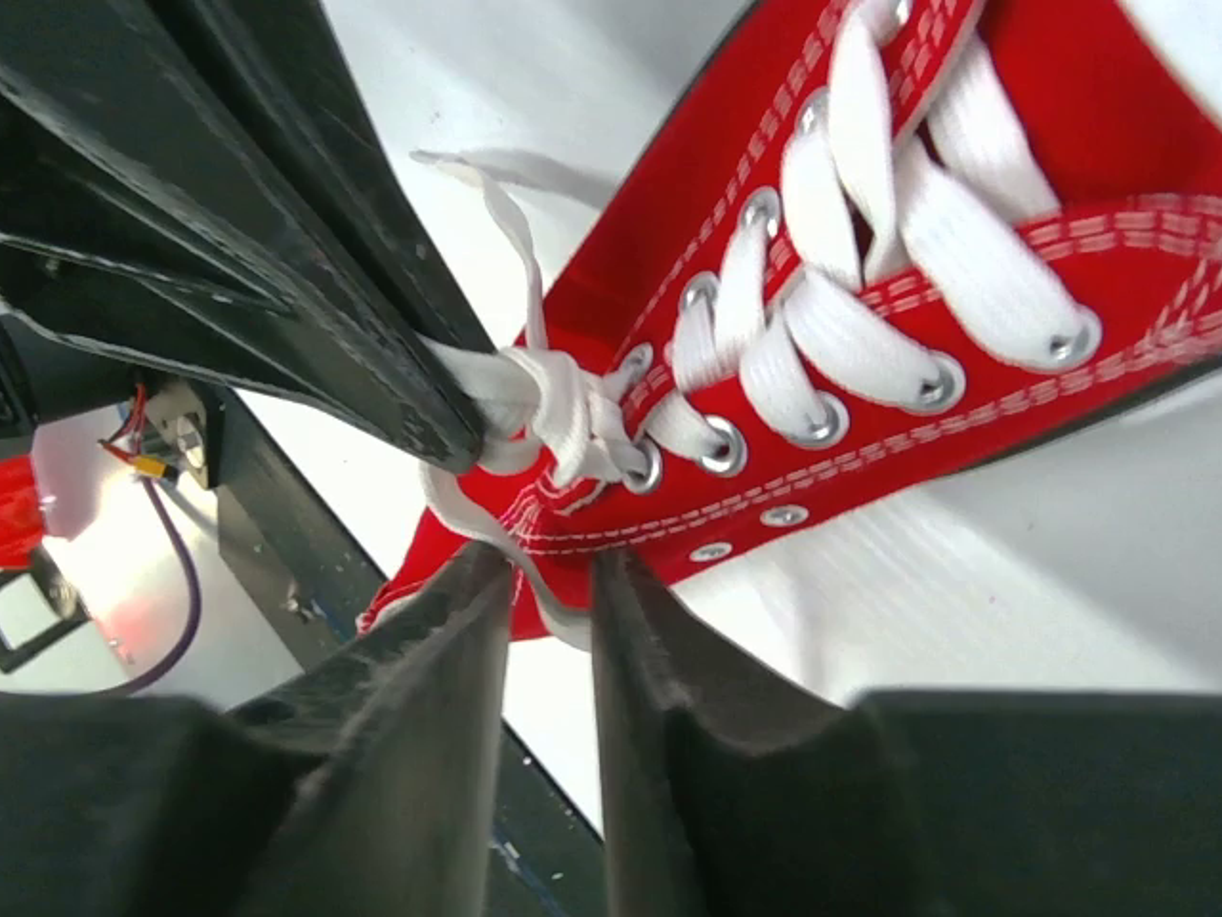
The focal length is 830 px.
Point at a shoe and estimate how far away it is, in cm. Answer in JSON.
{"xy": [942, 237], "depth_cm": 10.6}
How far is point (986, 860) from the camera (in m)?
0.030
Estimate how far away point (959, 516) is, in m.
0.164
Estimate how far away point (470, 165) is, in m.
0.230
